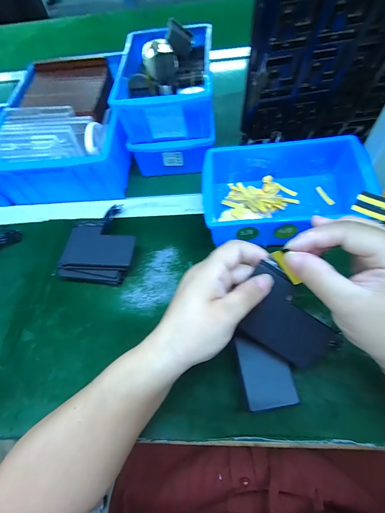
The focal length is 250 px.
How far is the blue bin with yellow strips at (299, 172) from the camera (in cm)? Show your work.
Edges: (201, 201), (379, 185)
Actual span ≈ 24.4 cm
Span in pixels = √((379 − 201)² + (201 − 185)²) = 179 px
Depth = focal length × actual span / span in pixels = 250 × 24.4 / 179 = 34.1 cm
